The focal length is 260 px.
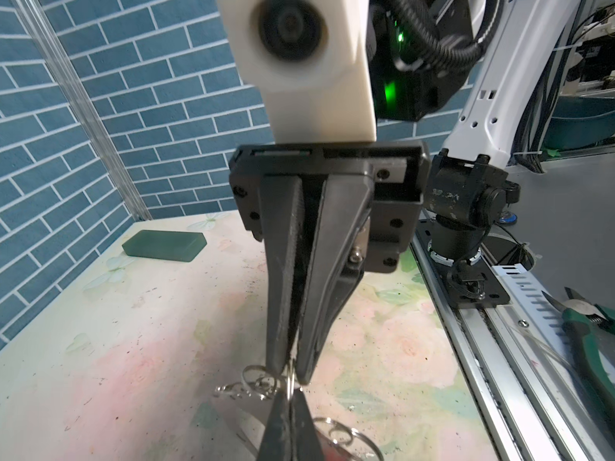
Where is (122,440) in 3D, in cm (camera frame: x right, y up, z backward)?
(-20.9, -22.1, -25.9)

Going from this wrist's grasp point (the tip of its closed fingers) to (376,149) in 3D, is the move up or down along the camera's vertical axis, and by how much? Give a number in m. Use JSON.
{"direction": "up", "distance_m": 0.091}

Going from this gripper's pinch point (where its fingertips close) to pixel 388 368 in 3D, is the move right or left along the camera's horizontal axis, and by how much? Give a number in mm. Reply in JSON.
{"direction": "right", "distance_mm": 101}

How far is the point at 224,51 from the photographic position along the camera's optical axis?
55.9cm

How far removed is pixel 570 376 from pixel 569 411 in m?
0.037

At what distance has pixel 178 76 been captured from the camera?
0.585m

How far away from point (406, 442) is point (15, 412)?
493mm

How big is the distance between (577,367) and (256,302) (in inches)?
14.75

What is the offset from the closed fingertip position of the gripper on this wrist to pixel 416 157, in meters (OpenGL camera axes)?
(0.054, 0.086, -0.026)

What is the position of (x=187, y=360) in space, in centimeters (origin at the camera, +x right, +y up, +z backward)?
(-16.6, -16.8, -33.2)

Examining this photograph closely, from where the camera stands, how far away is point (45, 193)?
51.1 centimetres

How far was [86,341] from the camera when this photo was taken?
38.0 cm

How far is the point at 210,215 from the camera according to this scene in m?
0.673

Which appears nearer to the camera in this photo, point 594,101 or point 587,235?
point 587,235

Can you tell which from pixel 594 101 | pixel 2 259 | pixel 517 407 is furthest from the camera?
pixel 594 101

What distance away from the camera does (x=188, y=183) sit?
0.715 m

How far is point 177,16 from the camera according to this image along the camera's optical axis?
1.747 ft

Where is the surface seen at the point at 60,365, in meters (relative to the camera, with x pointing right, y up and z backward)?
(-0.376, -0.190, -0.349)

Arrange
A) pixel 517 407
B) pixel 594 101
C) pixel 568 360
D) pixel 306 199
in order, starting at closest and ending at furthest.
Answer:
1. pixel 306 199
2. pixel 517 407
3. pixel 568 360
4. pixel 594 101

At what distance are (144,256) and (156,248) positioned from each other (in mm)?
43

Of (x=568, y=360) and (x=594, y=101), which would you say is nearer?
(x=568, y=360)

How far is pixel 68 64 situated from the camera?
0.576m

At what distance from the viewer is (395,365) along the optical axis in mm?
299

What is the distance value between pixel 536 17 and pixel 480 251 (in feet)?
0.891

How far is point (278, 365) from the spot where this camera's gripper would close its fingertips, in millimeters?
13

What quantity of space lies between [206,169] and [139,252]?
0.868ft

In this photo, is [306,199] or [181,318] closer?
[306,199]
